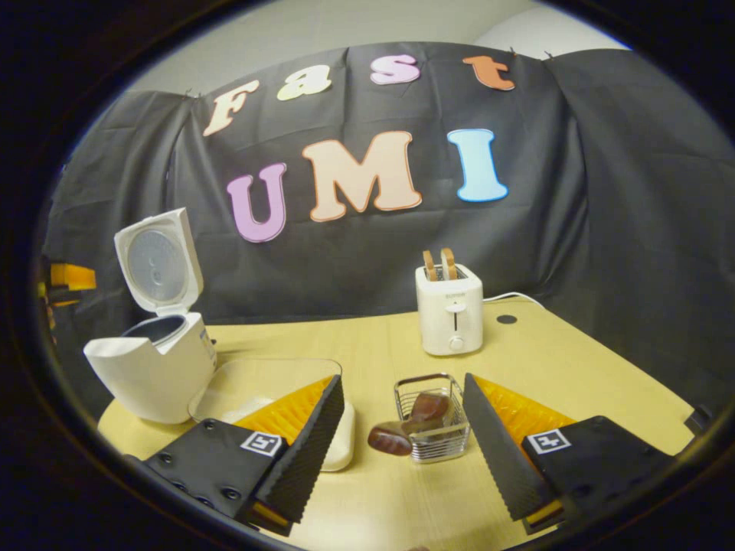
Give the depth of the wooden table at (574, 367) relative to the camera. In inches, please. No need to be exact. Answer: 15in
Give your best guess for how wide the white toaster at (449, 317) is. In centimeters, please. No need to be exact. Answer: 13cm
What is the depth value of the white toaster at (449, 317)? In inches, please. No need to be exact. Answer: 18in
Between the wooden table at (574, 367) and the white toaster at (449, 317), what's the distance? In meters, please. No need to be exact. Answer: 0.29m
